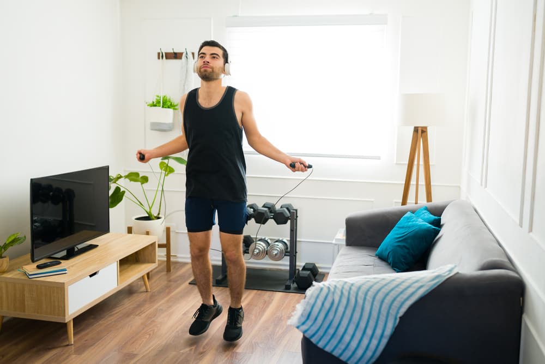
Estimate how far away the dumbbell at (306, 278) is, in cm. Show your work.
Edge pixels: (296, 284), (317, 266)
Real span ≈ 21.2 cm
Span in the image = √((317 - 296)² + (284 - 266)²) = 28 px
Focal length ≈ 520 px
Depth = focal length · real span / span in the image = 520 · 21.2 / 28 = 393.7 cm
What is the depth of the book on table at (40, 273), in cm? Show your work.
Edge pixels: (21, 272), (66, 266)
Real span ≈ 25.6 cm
Span in the image = √((66 - 21)² + (272 - 266)²) = 45 px
Depth = focal length · real span / span in the image = 520 · 25.6 / 45 = 295.8 cm
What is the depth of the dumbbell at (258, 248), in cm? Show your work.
Edge pixels: (260, 238), (260, 259)
Real span ≈ 17.7 cm
Span in the image = 259 - 238 = 21 px
Depth = focal length · real span / span in the image = 520 · 17.7 / 21 = 438.3 cm
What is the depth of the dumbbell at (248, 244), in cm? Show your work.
Edge pixels: (248, 234), (248, 253)
Real span ≈ 15.3 cm
Span in the image = 253 - 234 = 19 px
Depth = focal length · real span / span in the image = 520 · 15.3 / 19 = 418.7 cm
